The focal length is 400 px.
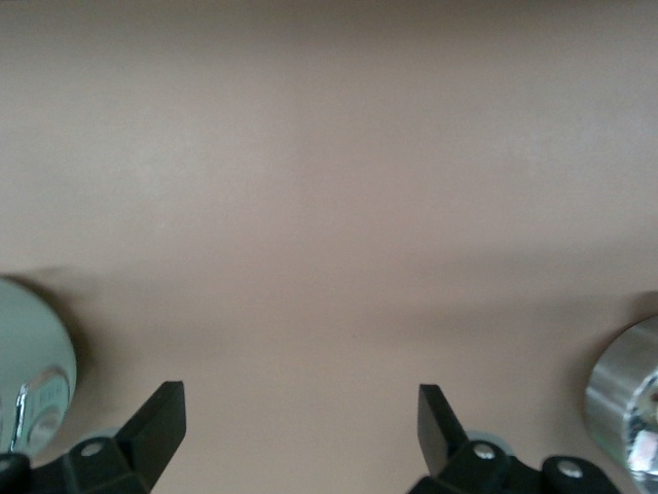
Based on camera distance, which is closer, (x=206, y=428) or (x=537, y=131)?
(x=537, y=131)

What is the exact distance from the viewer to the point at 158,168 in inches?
19.84

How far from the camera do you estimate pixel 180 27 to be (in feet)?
1.573

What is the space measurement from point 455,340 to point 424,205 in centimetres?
18.3

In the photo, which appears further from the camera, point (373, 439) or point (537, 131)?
point (373, 439)

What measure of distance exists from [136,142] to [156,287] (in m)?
0.188

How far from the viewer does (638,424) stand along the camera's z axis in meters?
0.527

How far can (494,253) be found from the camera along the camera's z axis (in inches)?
19.93

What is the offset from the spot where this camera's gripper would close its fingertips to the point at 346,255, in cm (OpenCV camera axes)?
(3.1, -5.1, 34.8)

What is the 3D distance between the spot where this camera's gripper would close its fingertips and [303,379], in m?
0.392

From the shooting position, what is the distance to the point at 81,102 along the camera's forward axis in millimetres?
495

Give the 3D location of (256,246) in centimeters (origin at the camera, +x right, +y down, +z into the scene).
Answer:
(-9.7, -0.3, 51.4)

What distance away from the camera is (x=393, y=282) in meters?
0.515

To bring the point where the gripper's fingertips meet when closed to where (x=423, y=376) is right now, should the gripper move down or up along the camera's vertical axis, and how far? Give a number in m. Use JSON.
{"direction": "down", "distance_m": 0.111}

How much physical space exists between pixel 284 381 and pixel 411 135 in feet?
1.186

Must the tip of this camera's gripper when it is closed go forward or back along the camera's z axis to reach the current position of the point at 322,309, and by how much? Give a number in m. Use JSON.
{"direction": "forward", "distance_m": 0.359}

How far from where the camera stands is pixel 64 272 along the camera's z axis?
526 mm

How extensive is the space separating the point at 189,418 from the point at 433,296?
0.374 m

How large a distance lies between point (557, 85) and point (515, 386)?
1.266ft

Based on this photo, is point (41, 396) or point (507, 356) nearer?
point (41, 396)

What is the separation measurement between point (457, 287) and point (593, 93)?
28.6 cm

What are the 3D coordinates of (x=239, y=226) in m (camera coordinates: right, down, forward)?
(-0.119, -0.028, 0.511)

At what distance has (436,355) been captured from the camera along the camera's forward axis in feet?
1.729

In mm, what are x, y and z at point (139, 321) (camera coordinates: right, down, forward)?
(-259, 98, 533)

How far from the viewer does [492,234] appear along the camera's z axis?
50.3 cm
